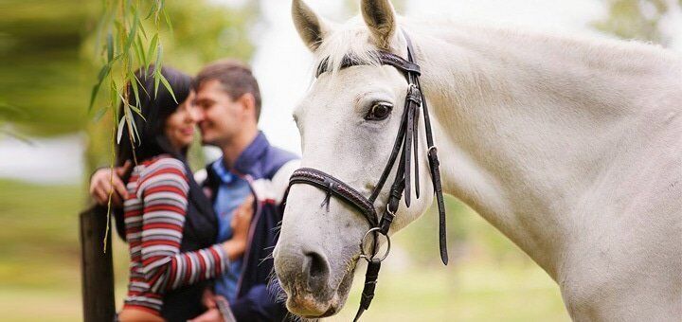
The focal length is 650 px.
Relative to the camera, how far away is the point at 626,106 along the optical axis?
108 inches

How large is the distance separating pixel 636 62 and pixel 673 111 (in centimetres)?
30

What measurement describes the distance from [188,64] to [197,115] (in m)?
8.34

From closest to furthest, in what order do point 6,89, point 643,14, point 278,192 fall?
1. point 6,89
2. point 278,192
3. point 643,14

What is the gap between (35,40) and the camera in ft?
6.67

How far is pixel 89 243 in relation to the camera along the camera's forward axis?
3598 mm

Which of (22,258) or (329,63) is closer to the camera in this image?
(22,258)

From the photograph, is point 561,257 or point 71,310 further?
point 561,257

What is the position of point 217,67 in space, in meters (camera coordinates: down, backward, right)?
(-0.55, -3.87, -0.73)

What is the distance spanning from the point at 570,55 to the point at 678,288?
1090mm

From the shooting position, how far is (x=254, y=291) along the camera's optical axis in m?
3.42

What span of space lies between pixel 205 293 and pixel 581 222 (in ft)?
6.57

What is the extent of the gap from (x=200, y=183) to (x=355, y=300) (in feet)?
31.8

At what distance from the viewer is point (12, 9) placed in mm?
1964

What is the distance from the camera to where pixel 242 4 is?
16078 millimetres

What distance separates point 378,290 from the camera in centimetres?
2817

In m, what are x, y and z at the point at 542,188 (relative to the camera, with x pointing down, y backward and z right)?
(0.12, -2.81, 0.86)

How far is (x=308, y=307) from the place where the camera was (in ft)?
8.07

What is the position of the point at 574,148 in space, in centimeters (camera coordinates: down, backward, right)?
(-5, -280, 100)

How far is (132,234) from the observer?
3.39 m

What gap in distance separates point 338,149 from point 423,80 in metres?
0.57

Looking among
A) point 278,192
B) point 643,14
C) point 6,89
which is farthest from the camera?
point 643,14

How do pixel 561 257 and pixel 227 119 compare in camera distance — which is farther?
pixel 227 119
